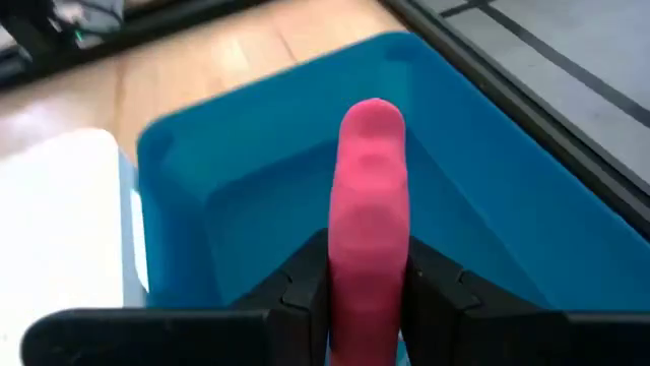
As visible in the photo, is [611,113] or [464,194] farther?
[611,113]

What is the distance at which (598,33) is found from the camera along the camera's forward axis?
4.949ft

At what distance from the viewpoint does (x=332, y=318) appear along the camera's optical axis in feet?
0.267

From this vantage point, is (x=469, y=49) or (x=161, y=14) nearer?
(x=469, y=49)

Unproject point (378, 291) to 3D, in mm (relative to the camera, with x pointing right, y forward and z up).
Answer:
(12, 77, -25)

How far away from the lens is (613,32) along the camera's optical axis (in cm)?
149.4

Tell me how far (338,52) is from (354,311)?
0.502ft

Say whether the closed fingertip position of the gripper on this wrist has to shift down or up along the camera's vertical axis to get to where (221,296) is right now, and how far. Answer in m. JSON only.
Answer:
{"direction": "down", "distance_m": 0.046}

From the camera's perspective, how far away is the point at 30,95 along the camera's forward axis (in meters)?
0.343

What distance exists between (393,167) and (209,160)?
6.22 inches

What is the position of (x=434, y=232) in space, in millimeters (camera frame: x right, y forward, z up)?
(66, 202, -29)

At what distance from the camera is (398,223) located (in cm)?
7.7

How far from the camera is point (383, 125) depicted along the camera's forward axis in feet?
0.285

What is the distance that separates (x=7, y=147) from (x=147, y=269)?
10.61 inches

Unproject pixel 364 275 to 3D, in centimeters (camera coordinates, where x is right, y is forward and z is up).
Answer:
(0.9, 7.6, -2.1)

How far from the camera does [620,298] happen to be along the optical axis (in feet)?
0.444

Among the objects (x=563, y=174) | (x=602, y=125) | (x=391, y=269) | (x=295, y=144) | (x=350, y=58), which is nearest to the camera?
(x=391, y=269)

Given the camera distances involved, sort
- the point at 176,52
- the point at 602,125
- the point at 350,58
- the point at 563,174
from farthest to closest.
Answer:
the point at 602,125 → the point at 176,52 → the point at 350,58 → the point at 563,174

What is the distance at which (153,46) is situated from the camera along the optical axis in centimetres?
36.2

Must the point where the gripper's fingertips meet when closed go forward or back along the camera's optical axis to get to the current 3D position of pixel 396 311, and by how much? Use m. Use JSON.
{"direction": "back", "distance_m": 0.029}

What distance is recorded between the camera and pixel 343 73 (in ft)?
0.654

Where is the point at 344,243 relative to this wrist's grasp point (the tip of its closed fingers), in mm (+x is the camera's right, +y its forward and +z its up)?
(-6, -32, 5)

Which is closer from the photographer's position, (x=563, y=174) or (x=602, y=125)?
(x=563, y=174)

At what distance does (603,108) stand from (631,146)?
200 mm

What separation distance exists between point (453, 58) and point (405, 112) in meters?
0.090

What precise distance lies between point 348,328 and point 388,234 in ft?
0.083

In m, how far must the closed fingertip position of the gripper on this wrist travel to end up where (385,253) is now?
0.034
